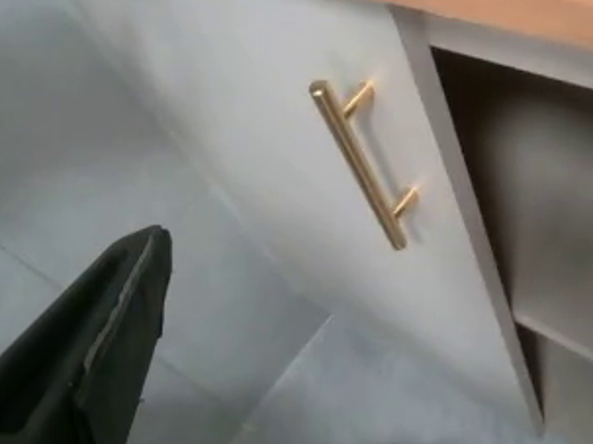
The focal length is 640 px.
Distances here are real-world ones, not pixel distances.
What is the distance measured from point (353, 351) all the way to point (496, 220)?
50.2 cm

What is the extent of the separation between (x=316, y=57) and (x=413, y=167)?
84 mm

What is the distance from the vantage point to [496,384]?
0.659m

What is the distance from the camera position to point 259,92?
18.30 inches

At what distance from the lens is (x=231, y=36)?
0.423 m

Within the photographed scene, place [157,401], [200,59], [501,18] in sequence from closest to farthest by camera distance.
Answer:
[501,18] < [200,59] < [157,401]

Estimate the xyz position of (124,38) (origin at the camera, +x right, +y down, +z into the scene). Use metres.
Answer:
(-0.143, -0.155, 0.580)

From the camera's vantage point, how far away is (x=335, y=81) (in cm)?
36.5

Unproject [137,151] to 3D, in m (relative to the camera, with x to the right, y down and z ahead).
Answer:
(-0.168, -0.075, 0.732)

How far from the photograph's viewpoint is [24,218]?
2.242 ft

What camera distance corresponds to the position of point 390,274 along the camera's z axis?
59.3 cm

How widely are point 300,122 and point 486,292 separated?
183 mm

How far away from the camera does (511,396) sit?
0.651 m

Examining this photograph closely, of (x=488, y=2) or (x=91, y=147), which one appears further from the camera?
(x=91, y=147)

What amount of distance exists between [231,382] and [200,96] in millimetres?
549

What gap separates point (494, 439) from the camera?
0.864m

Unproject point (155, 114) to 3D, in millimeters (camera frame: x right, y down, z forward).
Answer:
(-147, -114, 722)

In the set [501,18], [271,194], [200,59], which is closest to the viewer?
[501,18]

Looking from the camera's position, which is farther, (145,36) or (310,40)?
(145,36)

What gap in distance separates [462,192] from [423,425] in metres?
0.630

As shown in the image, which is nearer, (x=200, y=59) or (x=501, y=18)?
(x=501, y=18)

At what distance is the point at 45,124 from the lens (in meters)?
0.658

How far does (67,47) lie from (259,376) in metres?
0.580
